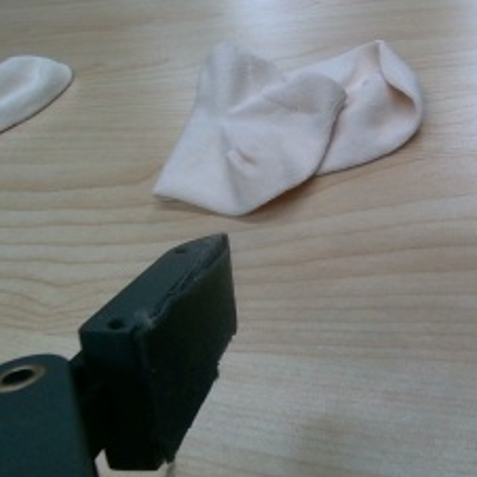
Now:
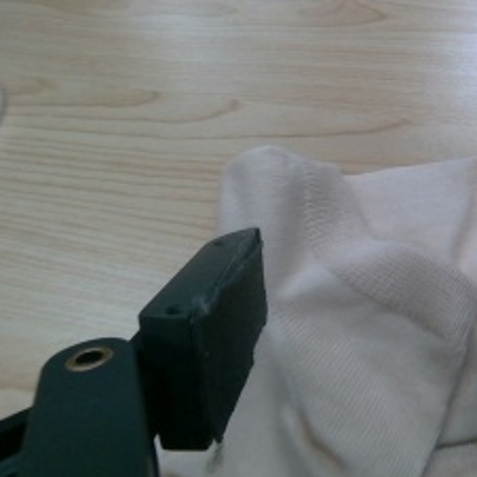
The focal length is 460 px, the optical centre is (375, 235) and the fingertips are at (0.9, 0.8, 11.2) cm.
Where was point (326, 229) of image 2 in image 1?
[262, 83]
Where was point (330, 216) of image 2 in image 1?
[265, 78]
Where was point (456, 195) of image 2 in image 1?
[348, 65]
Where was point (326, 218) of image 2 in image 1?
[262, 79]
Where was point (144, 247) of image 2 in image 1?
[162, 140]
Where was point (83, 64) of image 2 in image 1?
[123, 52]
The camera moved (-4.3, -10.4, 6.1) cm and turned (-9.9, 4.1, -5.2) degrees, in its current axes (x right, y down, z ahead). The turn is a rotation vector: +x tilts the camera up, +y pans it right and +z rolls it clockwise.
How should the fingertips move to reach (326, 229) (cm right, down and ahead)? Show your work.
Same point in image 1: (262, 83)
Lens distortion: small
Without the rotation = (262, 83) rotated by (9.9, -4.1, 5.2) degrees = (235, -28)
Shift in y = -28 − 229 = -257 px
Pixels from centre = -28 − 235 = -263 px
Depth = (focal length × move down − pixels from centre × move ahead) ÷ shift = (460 × (-10.4) − (-263) × 6.1) ÷ (-257) = (-4784 − (-1604.3)) ÷ (-257) = -3179.7 ÷ (-257) = 12.4 cm
Right of the camera = (x − centre x) × depth ÷ focal length = (326 − 375) × 12.4 ÷ 460 = -1.3 cm
Down from the camera = (y − centre y) × depth ÷ focal length = (229 − 235) × 12.4 ÷ 460 = -0.2 cm
Offset = (right, down, depth) − fingertips = (-1.3, -0.2, 12.4) − (0.9, 0.8, 11.2) = (-2.2, -1.0, 1.2) cm
Between the fingers? maybe
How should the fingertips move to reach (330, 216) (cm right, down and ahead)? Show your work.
Same point in image 1: (265, 78)
Lens distortion: small
Without the rotation = (265, 78) rotated by (9.9, -4.1, 5.2) degrees = (239, -34)
Shift in y = -34 − 216 = -250 px
Pixels from centre = -34 − 235 = -269 px
Depth = (focal length × move down − pixels from centre × move ahead) ÷ shift = (460 × (-10.4) − (-269) × 6.1) ÷ (-250) = (-4784 − (-1640.9)) ÷ (-250) = -3143.1 ÷ (-250) = 12.6 cm
Right of the camera = (x − centre x) × depth ÷ focal length = (330 − 375) × 12.6 ÷ 460 = -1.2 cm
Down from the camera = (y − centre y) × depth ÷ focal length = (216 − 235) × 12.6 ÷ 460 = -0.5 cm
Offset = (right, down, depth) − fingertips = (-1.2, -0.5, 12.6) − (0.9, 0.8, 11.2) = (-2.1, -1.3, 1.4) cm
Between the fingers? no
